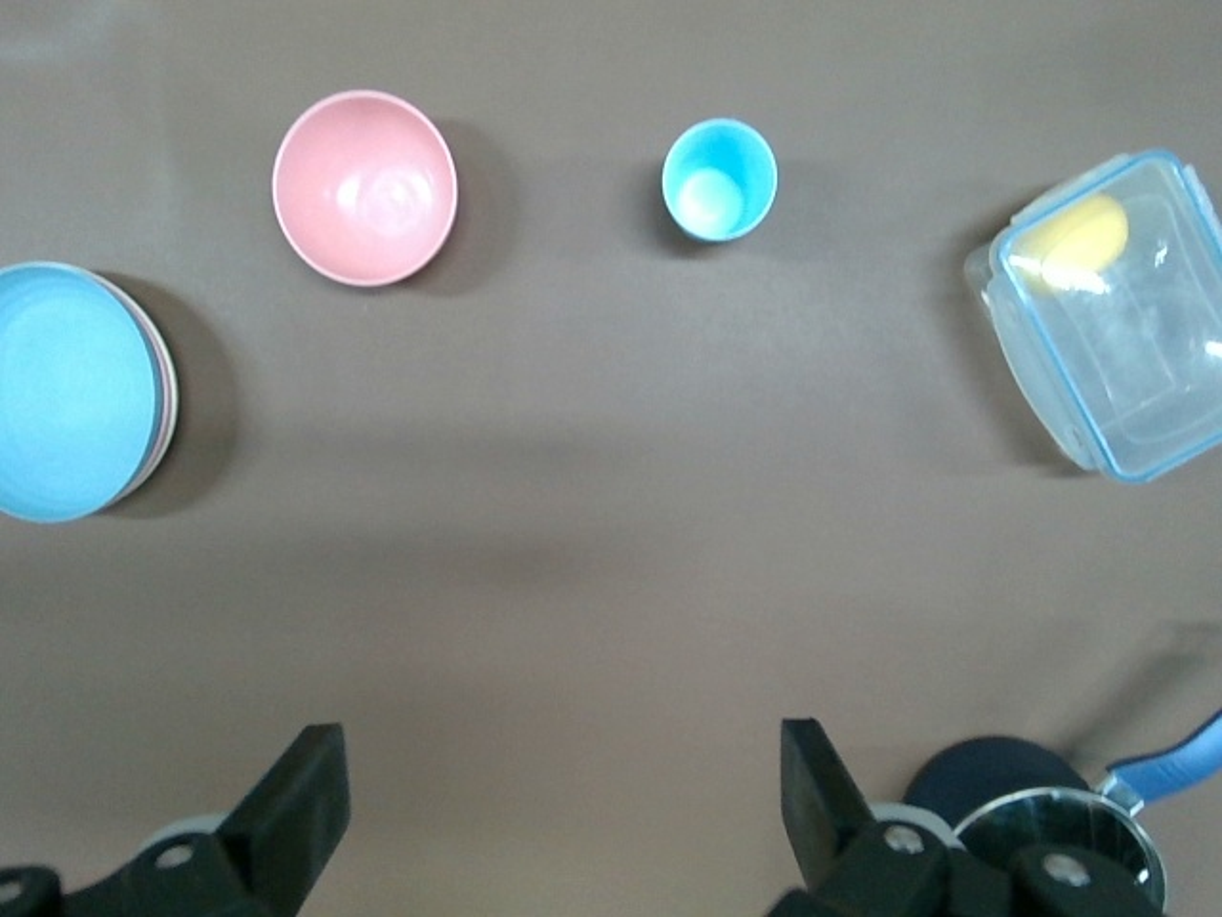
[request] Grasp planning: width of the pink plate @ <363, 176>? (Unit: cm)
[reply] 12.8 cm
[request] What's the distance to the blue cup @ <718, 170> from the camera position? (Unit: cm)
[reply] 56.0 cm
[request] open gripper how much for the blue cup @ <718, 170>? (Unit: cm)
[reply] 8.0 cm
